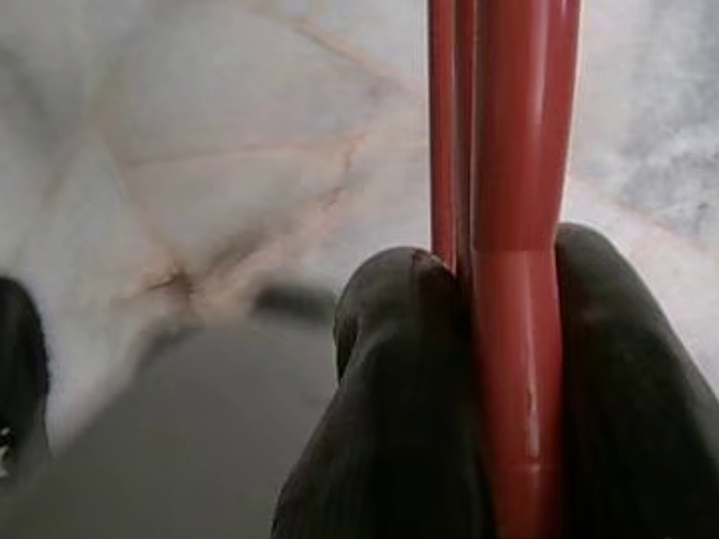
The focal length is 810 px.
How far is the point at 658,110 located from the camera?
0.61m

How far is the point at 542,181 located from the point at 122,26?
596mm

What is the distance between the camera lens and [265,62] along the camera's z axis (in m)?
0.60

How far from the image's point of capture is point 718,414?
6.3 centimetres

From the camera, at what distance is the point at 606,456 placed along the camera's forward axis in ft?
0.19

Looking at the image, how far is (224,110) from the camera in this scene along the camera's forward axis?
60.5 centimetres

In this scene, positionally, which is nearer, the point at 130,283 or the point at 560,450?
the point at 560,450

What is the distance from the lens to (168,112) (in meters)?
0.60

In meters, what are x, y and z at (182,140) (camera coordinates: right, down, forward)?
(-0.135, -0.098, 0.606)

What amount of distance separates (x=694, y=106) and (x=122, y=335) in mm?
472

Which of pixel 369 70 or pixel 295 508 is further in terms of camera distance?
pixel 369 70

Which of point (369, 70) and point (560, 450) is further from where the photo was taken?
point (369, 70)

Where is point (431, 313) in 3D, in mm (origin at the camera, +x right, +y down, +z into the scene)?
(7, 4, 75)

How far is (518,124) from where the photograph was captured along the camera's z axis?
0.217 ft

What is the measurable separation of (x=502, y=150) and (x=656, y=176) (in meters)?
0.59

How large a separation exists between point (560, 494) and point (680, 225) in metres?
0.60

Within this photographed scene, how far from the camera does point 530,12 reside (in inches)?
2.56

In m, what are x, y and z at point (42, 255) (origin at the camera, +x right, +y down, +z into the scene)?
(-0.243, -0.010, 0.610)

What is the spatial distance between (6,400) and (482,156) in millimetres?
524

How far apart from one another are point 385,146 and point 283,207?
90 millimetres

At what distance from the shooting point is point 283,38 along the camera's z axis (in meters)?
0.60
